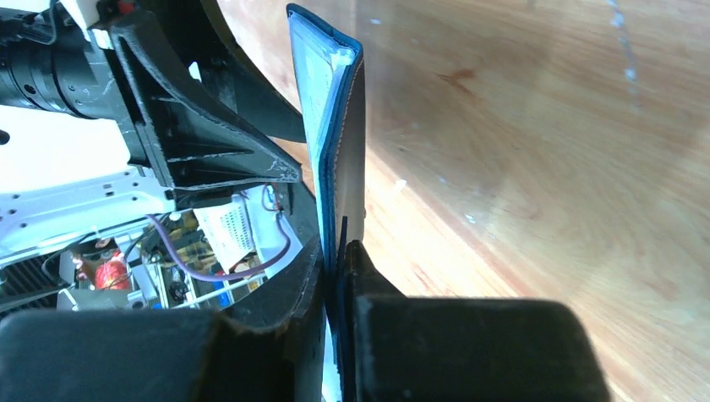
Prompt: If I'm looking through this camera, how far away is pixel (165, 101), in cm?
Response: ~19.1 cm

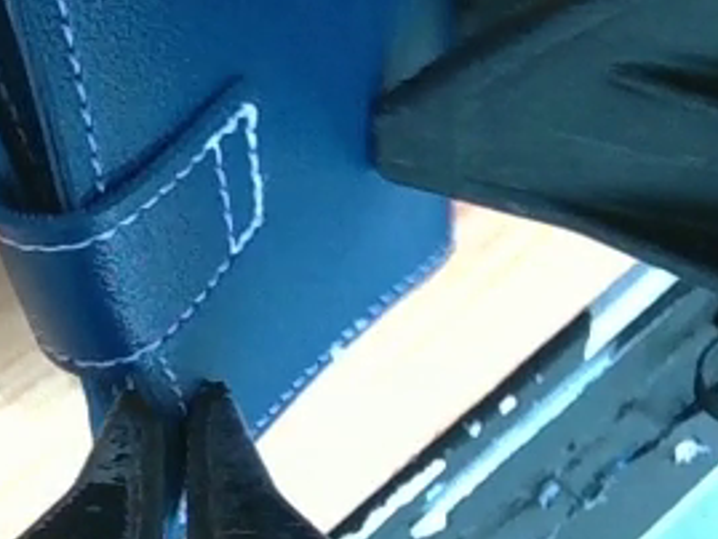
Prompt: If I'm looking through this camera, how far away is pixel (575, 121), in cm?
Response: ~14.3 cm

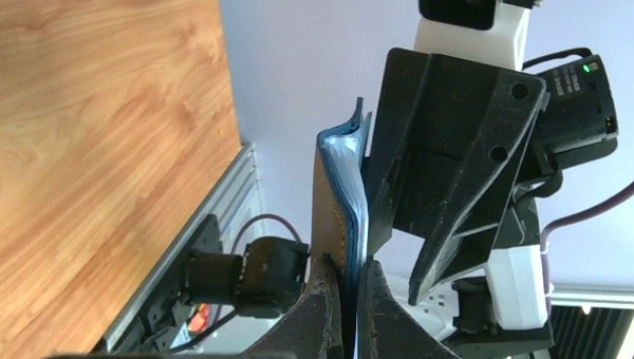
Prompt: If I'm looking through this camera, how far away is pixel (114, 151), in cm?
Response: ~43.1 cm

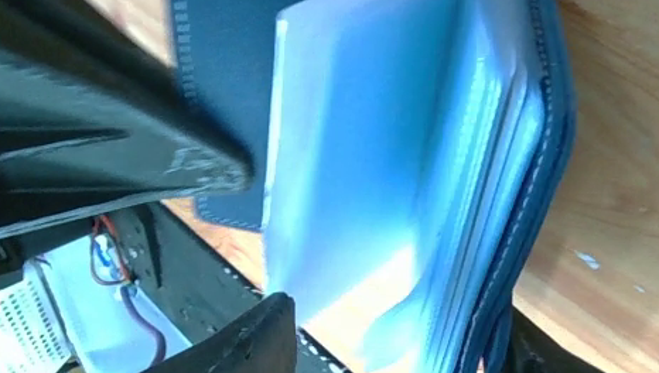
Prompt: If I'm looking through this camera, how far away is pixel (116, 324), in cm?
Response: ~65.8 cm

